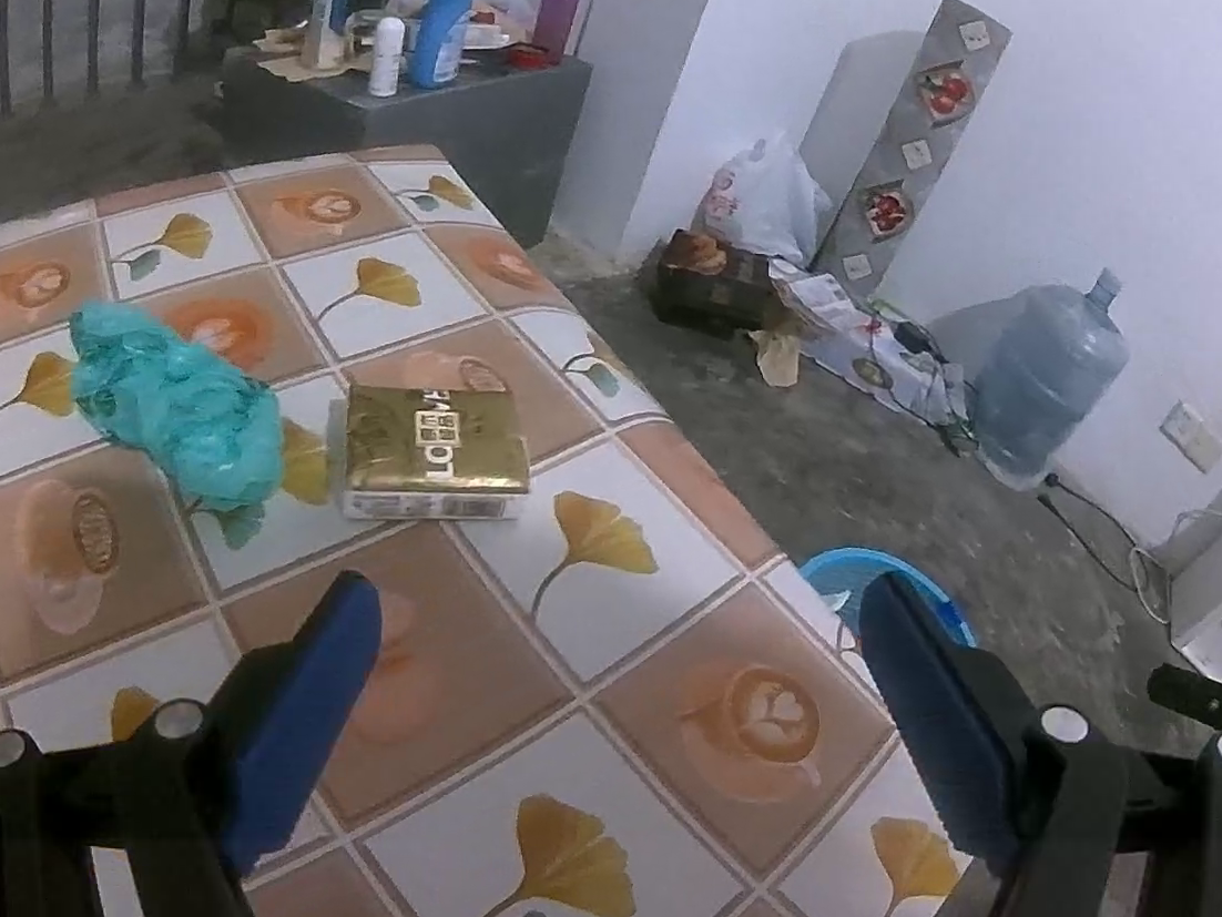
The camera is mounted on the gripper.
Input: 3.3 cm wide hole, the flat gold packet at pixel (436, 454) pass or not
Options: Yes | No
Output: No
Input: Tell me which of the flat gold packet at pixel (436, 454) and the crumpled teal bag at pixel (181, 409) is more distant from the lens.
Options: the flat gold packet | the crumpled teal bag
Output: the flat gold packet
